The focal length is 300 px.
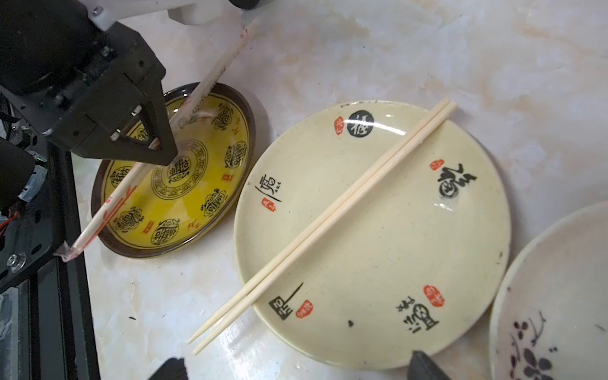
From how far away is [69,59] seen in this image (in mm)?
148

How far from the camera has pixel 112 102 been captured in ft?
0.493

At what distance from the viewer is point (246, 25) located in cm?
32.7

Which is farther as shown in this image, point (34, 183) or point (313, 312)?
point (34, 183)

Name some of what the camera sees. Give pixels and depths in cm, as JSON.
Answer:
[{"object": "cream plate", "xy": [389, 291], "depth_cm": 16.5}]

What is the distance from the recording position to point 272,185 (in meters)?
0.213

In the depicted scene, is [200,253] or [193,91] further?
[193,91]

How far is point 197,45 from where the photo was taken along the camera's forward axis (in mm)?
338

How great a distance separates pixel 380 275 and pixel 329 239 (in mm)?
36

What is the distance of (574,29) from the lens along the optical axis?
0.684ft

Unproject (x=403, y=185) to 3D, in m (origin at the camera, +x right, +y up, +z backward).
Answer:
(0.061, 0.002, -0.190)

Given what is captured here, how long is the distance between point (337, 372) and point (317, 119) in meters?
0.149

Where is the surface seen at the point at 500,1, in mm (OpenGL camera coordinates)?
(147, 132, -238)

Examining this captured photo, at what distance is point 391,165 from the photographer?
0.178m

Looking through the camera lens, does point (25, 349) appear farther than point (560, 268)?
Yes

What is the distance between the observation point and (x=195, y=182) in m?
0.242

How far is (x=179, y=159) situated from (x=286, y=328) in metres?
0.169

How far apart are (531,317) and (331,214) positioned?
0.103 meters
